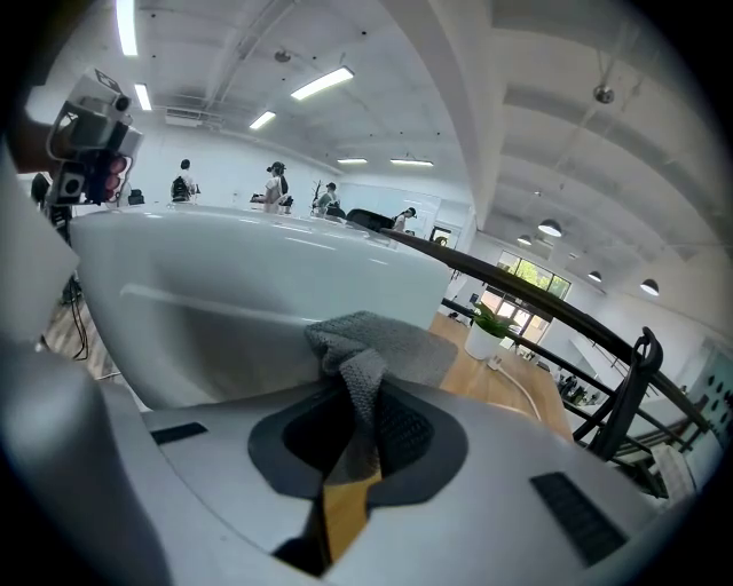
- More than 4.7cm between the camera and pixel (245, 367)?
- Yes.
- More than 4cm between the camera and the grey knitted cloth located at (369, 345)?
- Yes.
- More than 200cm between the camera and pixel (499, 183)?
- Yes.
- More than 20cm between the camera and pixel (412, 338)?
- No.
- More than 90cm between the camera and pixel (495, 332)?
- No.
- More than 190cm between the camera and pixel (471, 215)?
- Yes.
